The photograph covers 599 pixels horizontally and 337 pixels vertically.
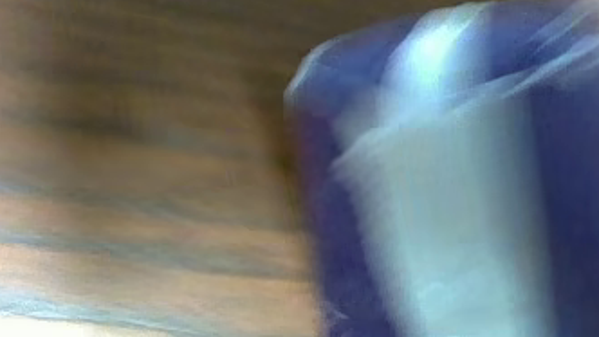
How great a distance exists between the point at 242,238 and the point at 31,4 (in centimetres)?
7.7

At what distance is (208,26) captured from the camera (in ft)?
0.554

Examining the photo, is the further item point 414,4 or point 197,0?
point 414,4

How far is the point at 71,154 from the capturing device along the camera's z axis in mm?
158

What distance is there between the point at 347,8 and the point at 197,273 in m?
0.090

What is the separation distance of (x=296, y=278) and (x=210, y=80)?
0.203ft

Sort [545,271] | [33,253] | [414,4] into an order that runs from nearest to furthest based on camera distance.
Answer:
[545,271], [33,253], [414,4]

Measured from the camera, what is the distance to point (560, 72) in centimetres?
11.4

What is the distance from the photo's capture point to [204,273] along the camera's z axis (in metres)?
0.167

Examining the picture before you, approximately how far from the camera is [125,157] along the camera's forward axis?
0.530ft

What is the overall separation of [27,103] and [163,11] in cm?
4.1

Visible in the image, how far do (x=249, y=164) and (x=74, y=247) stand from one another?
0.163 ft

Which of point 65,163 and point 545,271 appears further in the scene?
point 65,163

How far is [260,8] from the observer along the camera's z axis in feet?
0.570

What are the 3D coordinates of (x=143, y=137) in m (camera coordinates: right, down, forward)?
(-0.040, -0.008, 0.163)

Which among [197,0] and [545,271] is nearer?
[545,271]

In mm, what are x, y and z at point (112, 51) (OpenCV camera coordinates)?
(-46, -29, 161)

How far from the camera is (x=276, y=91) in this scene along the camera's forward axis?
175 millimetres

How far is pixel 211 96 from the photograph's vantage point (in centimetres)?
16.9

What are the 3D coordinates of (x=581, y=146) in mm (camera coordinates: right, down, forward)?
(56, -5, 110)

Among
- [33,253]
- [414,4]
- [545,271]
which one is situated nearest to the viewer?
[545,271]

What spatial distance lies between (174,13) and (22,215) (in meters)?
0.064

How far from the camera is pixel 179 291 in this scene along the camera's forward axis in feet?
0.542
